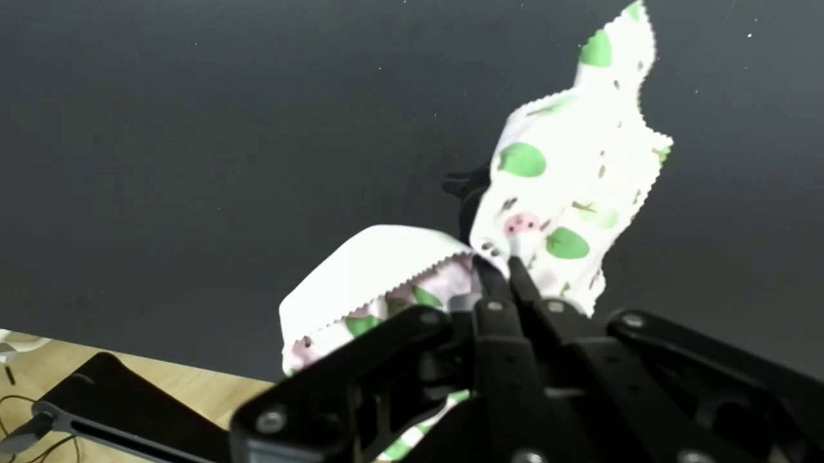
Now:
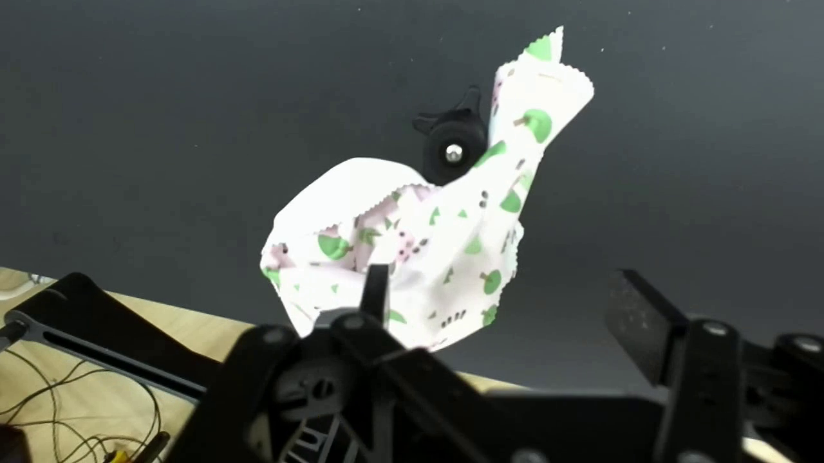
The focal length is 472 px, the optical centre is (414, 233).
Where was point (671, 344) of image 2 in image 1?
on the gripper
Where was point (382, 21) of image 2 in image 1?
[404, 77]
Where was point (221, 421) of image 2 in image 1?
on the gripper
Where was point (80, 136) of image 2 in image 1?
[100, 201]
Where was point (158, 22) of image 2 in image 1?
[178, 88]
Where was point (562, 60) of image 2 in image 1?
hidden
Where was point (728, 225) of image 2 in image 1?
[773, 267]
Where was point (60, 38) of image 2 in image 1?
[80, 107]
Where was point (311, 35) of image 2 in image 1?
[332, 94]
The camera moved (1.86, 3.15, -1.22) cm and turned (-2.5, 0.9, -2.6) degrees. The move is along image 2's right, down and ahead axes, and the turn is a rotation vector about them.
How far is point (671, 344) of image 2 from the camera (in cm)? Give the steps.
In image 1: it moves with the camera, so can't triangulate
Depth ≈ 12.7 cm
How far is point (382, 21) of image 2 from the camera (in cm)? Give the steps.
In image 1: (404, 77)
Lens distortion: small
With the camera's turn undone = (404, 77) rotated by (2.5, -0.9, 2.6) degrees = (404, 53)
Shift in y = 53 - 21 = 32 px
Pixels from centre = 53 - 233 = -180 px
Depth = (focal length * move down - pixels from centre * move ahead) / shift = (472 * 3.15 - (-180) * (-1.22)) / 32 = (1486.8 - 219.6) / 32 = 1267.2 / 32 = 39.6 cm
